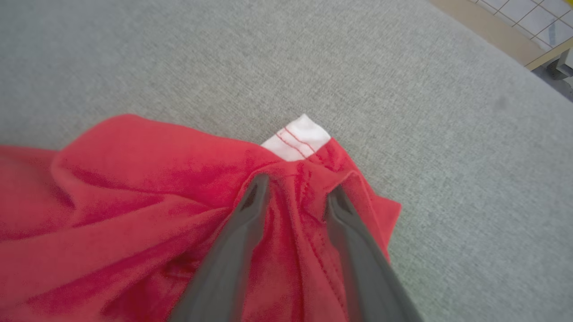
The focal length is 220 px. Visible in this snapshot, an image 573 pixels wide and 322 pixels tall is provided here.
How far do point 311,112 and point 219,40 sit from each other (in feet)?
0.231

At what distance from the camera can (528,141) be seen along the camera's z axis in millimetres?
123

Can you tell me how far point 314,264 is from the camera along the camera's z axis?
0.328 ft

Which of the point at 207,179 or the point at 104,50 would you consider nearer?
the point at 207,179

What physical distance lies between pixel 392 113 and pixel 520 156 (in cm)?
7.7

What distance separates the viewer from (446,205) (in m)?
0.111

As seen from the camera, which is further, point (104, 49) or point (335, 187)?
point (104, 49)

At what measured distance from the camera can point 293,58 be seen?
12.8cm

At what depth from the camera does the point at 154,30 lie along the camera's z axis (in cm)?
13.0

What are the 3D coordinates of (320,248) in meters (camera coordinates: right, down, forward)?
(0.016, 0.042, 0.103)

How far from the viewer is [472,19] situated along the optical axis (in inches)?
20.26

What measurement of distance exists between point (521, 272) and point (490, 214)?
0.031 metres

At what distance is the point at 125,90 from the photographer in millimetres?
121

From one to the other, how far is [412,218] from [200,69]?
5.43 inches

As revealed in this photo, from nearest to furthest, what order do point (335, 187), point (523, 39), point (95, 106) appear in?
point (335, 187) < point (95, 106) < point (523, 39)

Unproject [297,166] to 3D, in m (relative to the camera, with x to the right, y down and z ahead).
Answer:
(0.006, 0.004, 0.108)

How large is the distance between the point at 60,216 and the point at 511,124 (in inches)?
9.58

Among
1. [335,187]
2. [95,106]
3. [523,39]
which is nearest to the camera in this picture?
[335,187]

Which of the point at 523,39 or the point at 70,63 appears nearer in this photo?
the point at 70,63

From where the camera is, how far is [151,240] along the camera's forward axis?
0.094 meters

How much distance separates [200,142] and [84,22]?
118 millimetres

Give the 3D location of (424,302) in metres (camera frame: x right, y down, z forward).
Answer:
(0.064, 0.067, 0.100)

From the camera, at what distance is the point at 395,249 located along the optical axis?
105 millimetres
